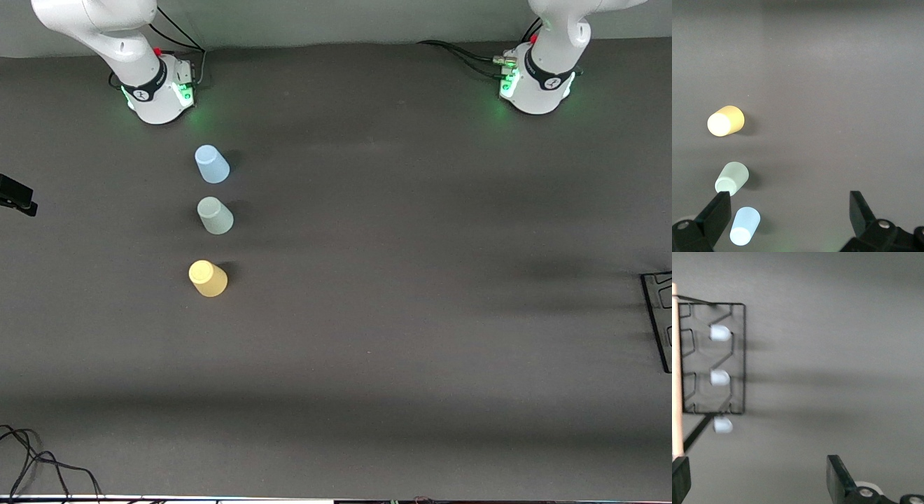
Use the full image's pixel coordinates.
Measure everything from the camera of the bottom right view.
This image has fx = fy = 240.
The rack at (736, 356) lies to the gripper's left.
